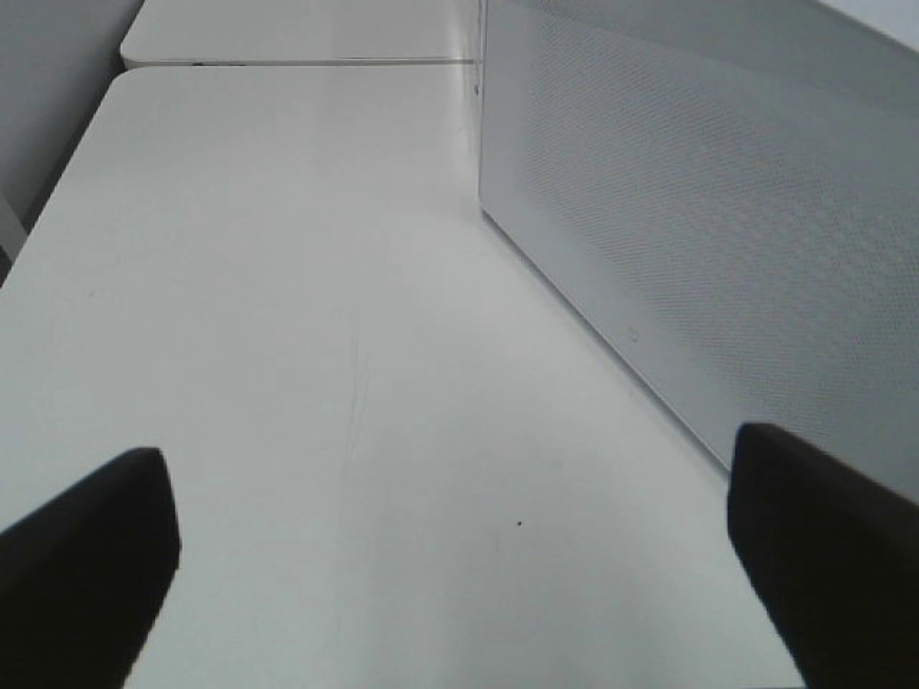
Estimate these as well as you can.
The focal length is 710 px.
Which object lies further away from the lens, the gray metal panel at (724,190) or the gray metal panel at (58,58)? the gray metal panel at (58,58)
